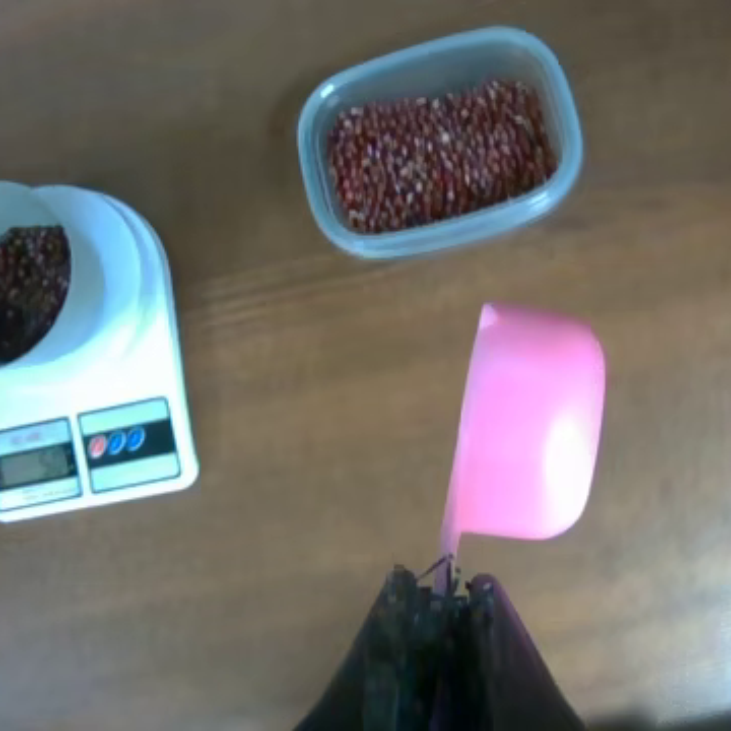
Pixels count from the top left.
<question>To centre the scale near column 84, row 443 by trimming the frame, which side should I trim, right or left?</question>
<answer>Right</answer>
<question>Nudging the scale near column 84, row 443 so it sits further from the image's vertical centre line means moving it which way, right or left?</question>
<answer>Left</answer>
